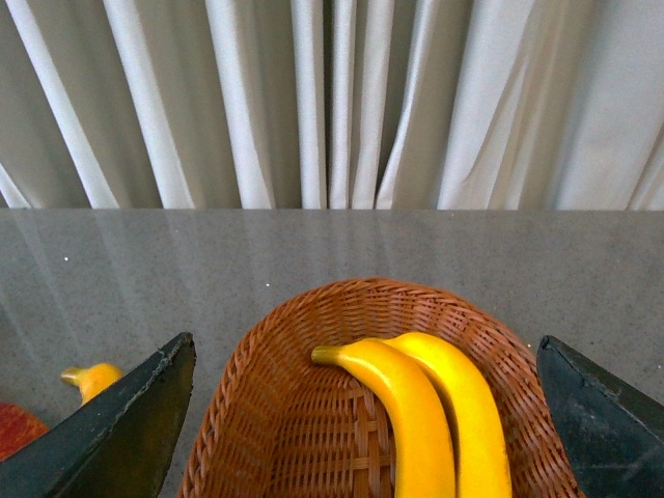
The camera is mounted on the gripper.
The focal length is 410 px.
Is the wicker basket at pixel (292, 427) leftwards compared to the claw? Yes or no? Yes
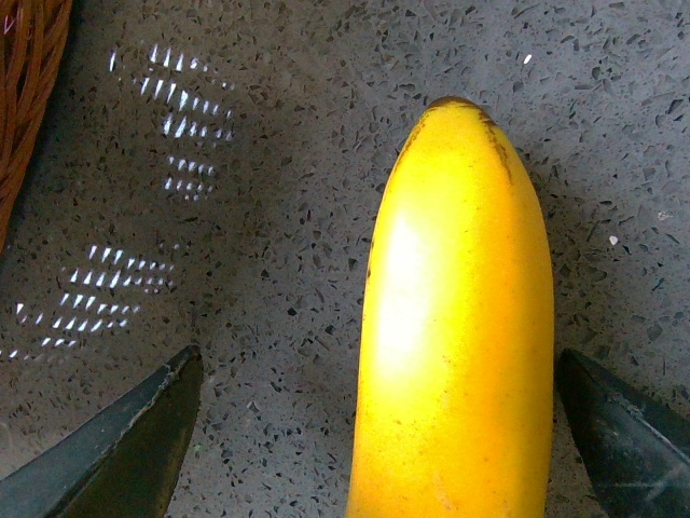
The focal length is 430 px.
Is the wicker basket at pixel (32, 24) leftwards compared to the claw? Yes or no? Yes
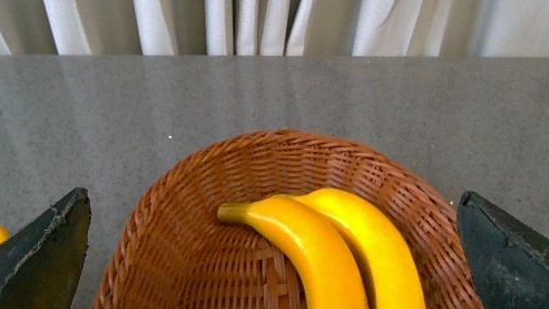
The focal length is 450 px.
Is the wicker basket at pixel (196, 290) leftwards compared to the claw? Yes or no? Yes
